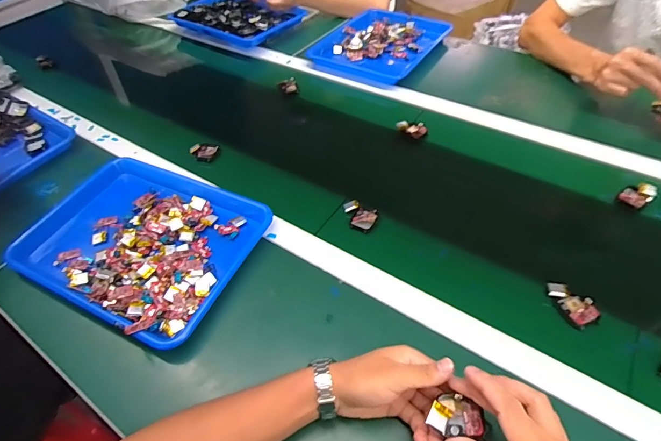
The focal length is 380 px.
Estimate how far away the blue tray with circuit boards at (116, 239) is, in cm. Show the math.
Edges: (3, 257), (271, 212)
Physical size ~ 42.4 cm
Size in the image = sqrt((271 - 3)**2 + (257 - 212)**2) = 272 px
Distance from the camera = focal length * physical size / size in the image = 380 * 42.4 / 272 = 59.2 cm
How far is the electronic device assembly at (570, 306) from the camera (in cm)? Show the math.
Edges: (548, 282), (586, 326)
Physical size ~ 7.4 cm
Size in the image = sqrt((586 - 548)**2 + (326 - 282)**2) = 58 px
Distance from the camera = focal length * physical size / size in the image = 380 * 7.4 / 58 = 48.5 cm
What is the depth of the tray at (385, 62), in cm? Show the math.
Edges: (305, 55), (451, 25)
Physical size ~ 37.2 cm
Size in the image = sqrt((451 - 305)**2 + (55 - 25)**2) = 149 px
Distance from the camera = focal length * physical size / size in the image = 380 * 37.2 / 149 = 94.9 cm
